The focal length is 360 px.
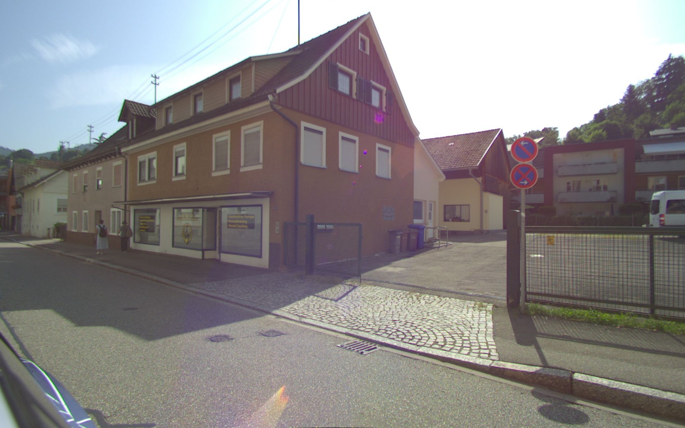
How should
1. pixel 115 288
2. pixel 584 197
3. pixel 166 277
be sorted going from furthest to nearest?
1. pixel 584 197
2. pixel 166 277
3. pixel 115 288

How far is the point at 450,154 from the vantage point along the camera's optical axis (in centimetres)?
2716

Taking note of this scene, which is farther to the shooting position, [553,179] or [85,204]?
[553,179]

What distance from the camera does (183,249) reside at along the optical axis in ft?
49.2

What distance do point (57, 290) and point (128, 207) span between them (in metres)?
11.9

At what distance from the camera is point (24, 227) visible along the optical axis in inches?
1656

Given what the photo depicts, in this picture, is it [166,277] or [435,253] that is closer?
[166,277]

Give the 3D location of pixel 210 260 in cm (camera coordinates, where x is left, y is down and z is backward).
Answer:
(506, 187, -1423)

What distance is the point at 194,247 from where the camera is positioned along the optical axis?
48.1 feet

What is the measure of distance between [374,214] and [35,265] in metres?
13.6

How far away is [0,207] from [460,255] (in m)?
86.5

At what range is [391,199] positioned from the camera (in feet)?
52.0

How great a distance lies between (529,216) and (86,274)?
41585 mm

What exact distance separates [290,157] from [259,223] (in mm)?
2307

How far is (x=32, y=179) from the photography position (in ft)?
127

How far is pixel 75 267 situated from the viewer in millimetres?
13955

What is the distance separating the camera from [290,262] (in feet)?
36.9

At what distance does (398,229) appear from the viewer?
53.5 ft

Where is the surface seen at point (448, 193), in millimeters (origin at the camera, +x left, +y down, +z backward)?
(-8512, -1459, -27314)

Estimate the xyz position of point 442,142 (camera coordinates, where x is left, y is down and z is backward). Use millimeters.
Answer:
(-9218, -5997, -31065)

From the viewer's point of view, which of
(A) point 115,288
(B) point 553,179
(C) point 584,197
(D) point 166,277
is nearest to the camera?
(A) point 115,288

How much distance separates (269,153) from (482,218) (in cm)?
1915

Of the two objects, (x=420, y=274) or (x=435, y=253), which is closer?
(x=420, y=274)
